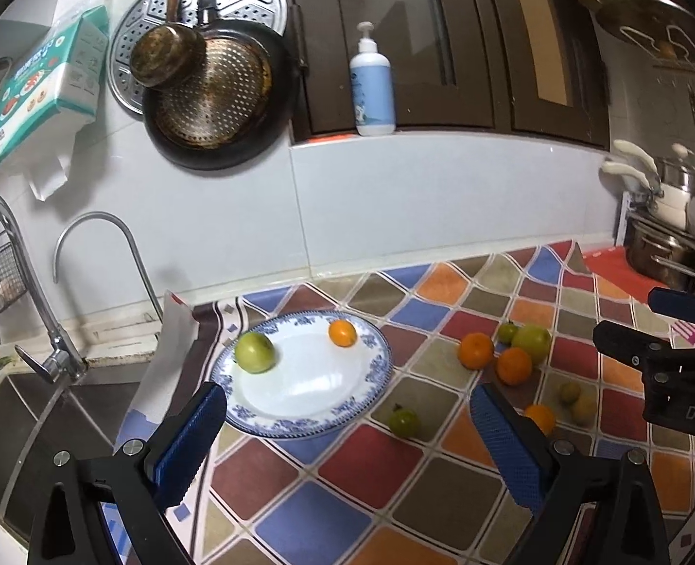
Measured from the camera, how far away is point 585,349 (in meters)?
0.288

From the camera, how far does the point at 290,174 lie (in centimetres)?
39.7

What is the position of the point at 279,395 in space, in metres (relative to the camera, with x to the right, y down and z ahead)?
(-0.075, 0.122, 0.304)

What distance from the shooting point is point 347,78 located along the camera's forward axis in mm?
401

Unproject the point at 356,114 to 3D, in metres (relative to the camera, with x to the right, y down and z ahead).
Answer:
(0.012, -0.252, 0.397)

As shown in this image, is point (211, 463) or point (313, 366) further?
point (313, 366)

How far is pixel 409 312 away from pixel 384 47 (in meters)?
0.446

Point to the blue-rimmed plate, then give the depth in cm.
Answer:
(374,381), 29.4 cm

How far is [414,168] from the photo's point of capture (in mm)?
415

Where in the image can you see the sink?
(25, 436)

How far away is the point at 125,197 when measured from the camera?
364 mm

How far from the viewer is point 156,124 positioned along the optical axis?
0.972ft

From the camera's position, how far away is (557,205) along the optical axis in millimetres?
467

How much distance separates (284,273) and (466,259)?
29.3cm

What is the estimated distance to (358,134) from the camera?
0.420m

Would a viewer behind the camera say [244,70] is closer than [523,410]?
No

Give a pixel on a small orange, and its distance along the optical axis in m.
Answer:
[341,333], 0.358 m

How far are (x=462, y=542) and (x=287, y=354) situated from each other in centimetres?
29.1

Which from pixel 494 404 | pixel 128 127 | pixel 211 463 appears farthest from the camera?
pixel 128 127

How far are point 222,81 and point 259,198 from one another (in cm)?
17.9

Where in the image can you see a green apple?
[254, 352]
